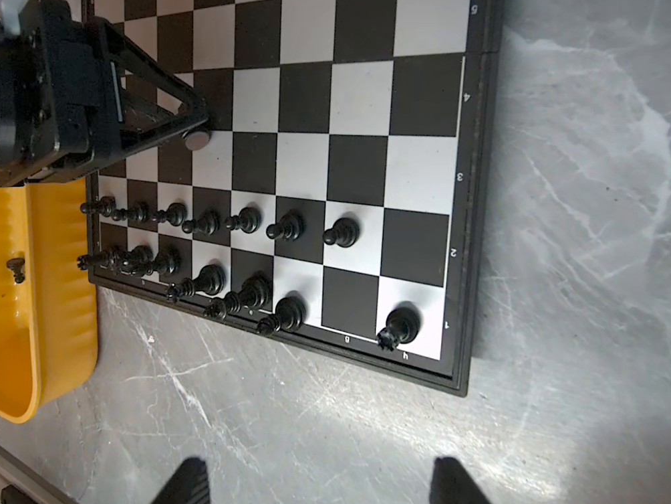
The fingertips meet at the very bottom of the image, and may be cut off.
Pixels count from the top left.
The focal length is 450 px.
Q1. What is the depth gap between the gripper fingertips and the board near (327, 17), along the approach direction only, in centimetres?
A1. Approx. 20.9 centimetres.

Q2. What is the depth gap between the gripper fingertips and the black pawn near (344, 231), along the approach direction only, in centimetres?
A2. Approx. 15.7 centimetres.

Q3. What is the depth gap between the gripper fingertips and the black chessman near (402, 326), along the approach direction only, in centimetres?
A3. Approx. 12.1 centimetres.

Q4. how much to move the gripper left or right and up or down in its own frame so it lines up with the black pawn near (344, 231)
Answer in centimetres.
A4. In the gripper frame, pointing the fingers straight at the black pawn near (344, 231) calls for a shift of 1.7 centimetres to the right and 2.7 centimetres down.

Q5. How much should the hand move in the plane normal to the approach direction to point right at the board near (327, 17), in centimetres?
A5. To center the board near (327, 17) on the tool axis, the gripper moves 0.8 centimetres to the right and 7.1 centimetres up.

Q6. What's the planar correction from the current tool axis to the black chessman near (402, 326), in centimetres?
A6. It's 4.5 centimetres to the right and 6.0 centimetres down in the gripper's frame.

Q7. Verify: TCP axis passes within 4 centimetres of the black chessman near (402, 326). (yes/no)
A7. no

